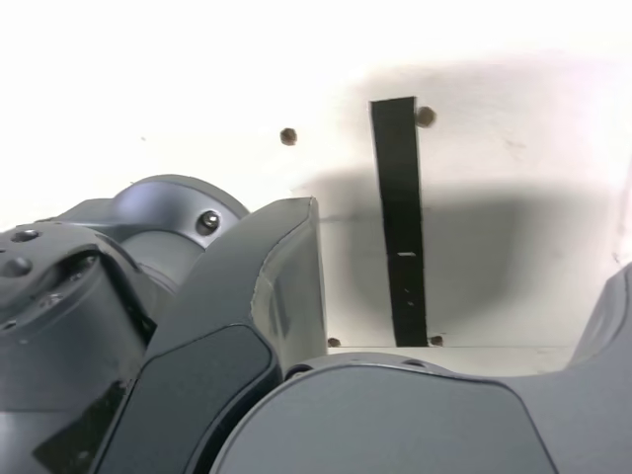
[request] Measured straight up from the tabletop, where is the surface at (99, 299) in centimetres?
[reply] 9.8cm
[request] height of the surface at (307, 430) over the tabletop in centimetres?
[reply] 15.0cm
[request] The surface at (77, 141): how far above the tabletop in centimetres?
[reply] 0.0cm
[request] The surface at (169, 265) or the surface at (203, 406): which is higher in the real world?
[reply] the surface at (203, 406)
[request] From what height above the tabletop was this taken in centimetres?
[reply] 18.3cm
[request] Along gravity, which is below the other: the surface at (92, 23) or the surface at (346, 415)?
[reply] the surface at (92, 23)
